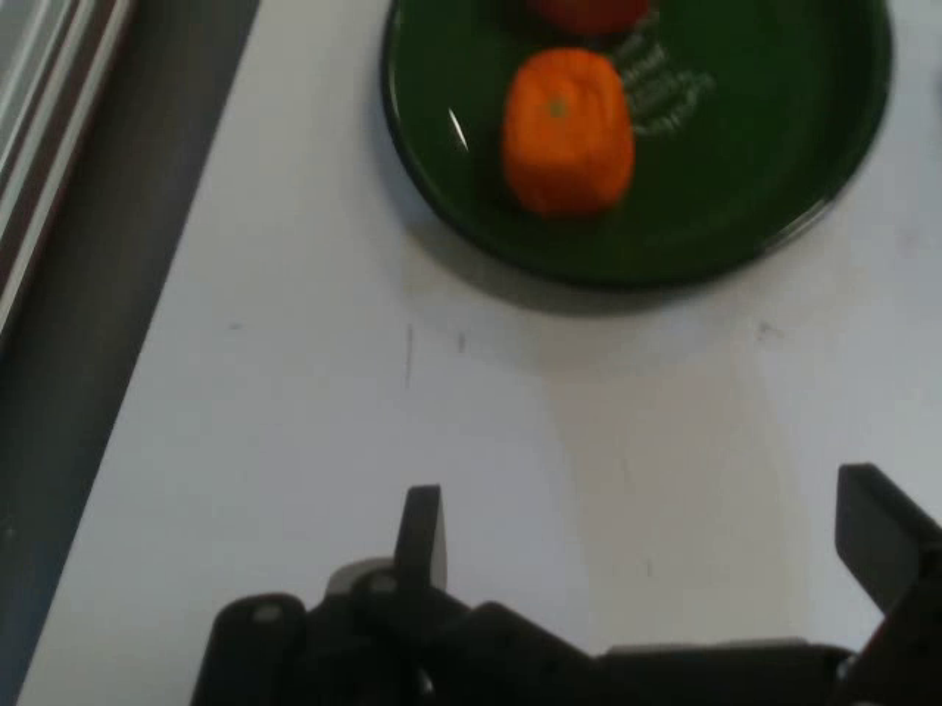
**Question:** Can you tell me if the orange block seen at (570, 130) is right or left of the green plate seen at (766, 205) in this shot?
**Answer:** Left

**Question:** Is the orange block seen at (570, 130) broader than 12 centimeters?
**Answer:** No

